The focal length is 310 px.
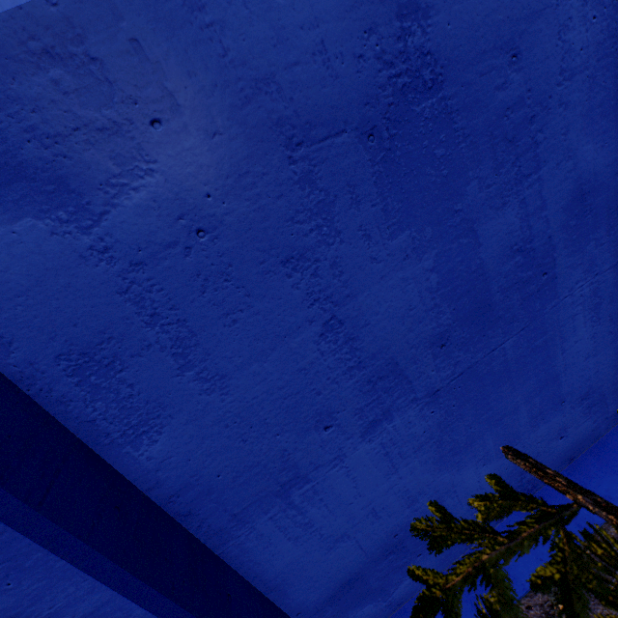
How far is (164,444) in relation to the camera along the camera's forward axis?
178 cm

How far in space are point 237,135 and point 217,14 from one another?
1.50ft

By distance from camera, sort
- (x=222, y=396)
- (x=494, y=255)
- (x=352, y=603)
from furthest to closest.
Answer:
(x=352, y=603) > (x=494, y=255) > (x=222, y=396)

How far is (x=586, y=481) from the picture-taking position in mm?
3297

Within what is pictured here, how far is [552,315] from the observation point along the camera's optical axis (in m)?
2.63

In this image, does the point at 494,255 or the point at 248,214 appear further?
the point at 494,255

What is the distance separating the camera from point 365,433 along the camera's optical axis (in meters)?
2.28

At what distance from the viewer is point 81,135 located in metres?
1.27

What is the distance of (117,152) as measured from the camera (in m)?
1.32

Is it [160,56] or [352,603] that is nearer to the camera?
[160,56]

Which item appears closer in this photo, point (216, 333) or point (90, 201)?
point (90, 201)

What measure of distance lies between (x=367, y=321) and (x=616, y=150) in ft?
7.69

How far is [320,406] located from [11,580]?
1556 mm

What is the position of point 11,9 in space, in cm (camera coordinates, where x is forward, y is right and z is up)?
(111, -107, 107)

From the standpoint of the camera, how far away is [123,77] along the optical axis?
4.14 feet

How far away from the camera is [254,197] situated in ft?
5.13

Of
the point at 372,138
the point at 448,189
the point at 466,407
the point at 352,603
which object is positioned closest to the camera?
the point at 372,138

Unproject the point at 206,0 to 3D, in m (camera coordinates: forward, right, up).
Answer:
(1.28, -0.43, 1.28)

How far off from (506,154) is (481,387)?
176 centimetres

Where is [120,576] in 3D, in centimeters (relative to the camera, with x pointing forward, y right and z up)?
(138, -84, -120)

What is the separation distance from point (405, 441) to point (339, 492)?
2.11ft

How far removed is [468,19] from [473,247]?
49.7 inches

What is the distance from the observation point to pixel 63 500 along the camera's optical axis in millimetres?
1321
